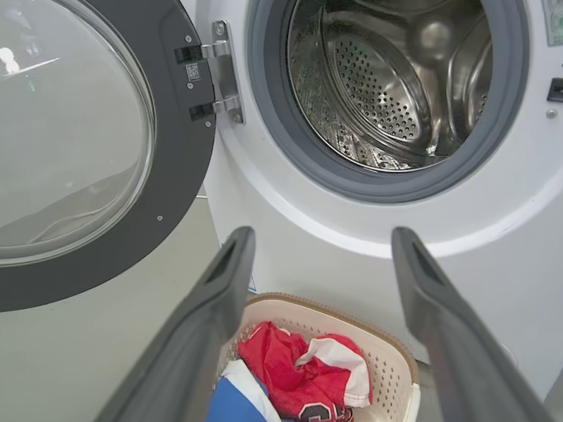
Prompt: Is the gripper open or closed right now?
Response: The gripper is open.

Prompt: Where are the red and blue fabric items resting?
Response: They are in the beige basket below the machine's opening.

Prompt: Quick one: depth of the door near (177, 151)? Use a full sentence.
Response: Measured from the camera, the door near (177, 151) is 19.3 inches away.

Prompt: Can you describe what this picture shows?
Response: A gripper is held in front of a white front-loading laundry machine with its round door open, above a beige basket holding red, white and blue fabric.

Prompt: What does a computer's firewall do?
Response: Filters network traffic

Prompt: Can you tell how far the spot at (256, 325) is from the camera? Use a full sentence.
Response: The camera sees the spot at (256, 325) at a depth of 23.0 inches.

